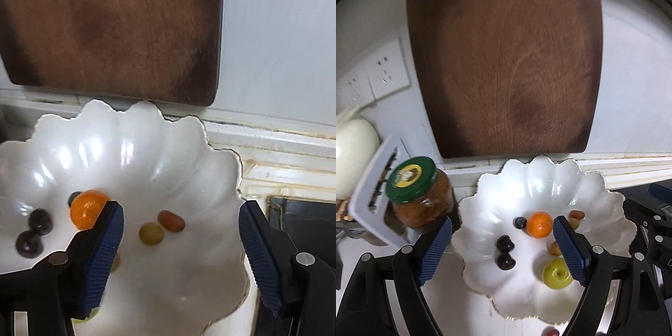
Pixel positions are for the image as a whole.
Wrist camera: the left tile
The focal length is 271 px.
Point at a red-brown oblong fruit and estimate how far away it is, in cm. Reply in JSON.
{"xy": [170, 220], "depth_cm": 24.9}
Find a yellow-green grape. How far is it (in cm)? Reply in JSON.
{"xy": [151, 232], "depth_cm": 24.4}
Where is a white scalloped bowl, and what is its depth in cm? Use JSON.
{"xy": [177, 314], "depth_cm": 18.8}
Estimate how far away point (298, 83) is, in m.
0.25
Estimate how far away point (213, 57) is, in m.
0.22
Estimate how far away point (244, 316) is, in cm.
19.8
